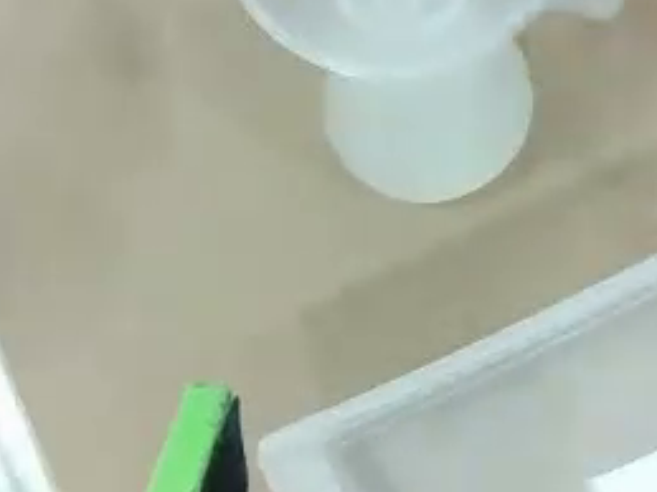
Q1. What is the true 3D distance from the spot at pixel column 82, row 21 to the spot at pixel column 117, row 318?
A1. The direct distance between the spot at pixel column 82, row 21 and the spot at pixel column 117, row 318 works out to 16.9 centimeters.

Q2. How far away does the spot at pixel column 361, row 145 sit from the point where this was shot?
A2. In this image, the depth of the spot at pixel column 361, row 145 is roughly 43.9 centimeters.

Q3. Estimate the distance from the camera to the spot at pixel column 6, row 123.
A3. The distance between the lens and the spot at pixel column 6, row 123 is 50.3 centimeters.

Q4. Tell me the distance between the camera and the spot at pixel column 117, row 318.
A4. The estimated depth of the spot at pixel column 117, row 318 from the camera is 47.8 centimeters.

Q5. which one closer to camera, the spot at pixel column 133, row 338 or the spot at pixel column 483, row 123?
A5. Between the spot at pixel column 133, row 338 and the spot at pixel column 483, row 123, the lens is nearest to the spot at pixel column 483, row 123.

